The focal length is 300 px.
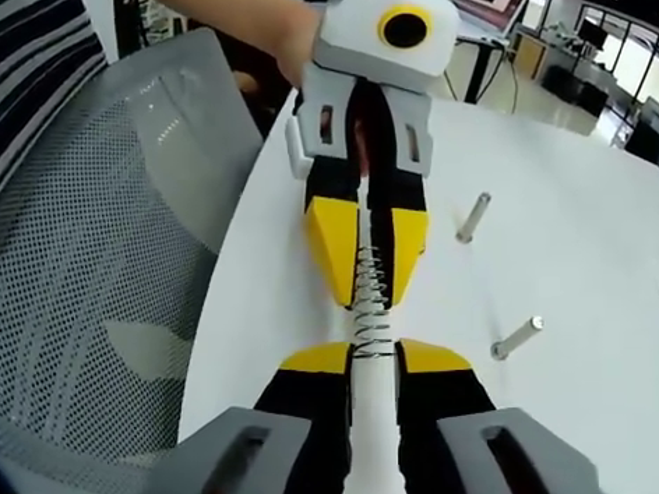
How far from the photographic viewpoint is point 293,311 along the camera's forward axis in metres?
0.224

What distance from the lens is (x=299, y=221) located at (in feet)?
0.931

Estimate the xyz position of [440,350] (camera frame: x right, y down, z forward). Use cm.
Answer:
(3.8, 3.8, 9.6)

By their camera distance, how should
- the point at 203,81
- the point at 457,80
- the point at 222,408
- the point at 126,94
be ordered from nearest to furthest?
1. the point at 222,408
2. the point at 126,94
3. the point at 203,81
4. the point at 457,80

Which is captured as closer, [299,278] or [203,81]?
[299,278]

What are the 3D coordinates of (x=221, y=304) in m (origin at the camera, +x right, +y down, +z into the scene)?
(-0.087, 0.047, 0.223)

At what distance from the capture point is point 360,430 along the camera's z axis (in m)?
0.168

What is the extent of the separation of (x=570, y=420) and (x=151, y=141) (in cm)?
43.8

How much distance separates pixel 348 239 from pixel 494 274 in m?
0.195

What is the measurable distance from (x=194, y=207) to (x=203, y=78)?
14.6 centimetres

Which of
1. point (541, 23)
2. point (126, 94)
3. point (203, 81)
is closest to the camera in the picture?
point (126, 94)

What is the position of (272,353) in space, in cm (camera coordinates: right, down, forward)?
(-4.2, 7.7, 20.2)

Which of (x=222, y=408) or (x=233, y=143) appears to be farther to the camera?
(x=233, y=143)

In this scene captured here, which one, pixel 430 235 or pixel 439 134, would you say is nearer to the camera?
pixel 430 235

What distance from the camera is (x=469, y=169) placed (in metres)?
0.358

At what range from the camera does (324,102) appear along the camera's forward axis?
143 mm

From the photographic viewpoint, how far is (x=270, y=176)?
325 mm

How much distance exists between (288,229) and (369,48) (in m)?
0.183

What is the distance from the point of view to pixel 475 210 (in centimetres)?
24.5

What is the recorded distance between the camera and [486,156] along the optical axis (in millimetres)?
385

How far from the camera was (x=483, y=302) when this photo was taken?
0.232 m

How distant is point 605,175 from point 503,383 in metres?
0.552

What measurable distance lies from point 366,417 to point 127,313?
0.626 ft
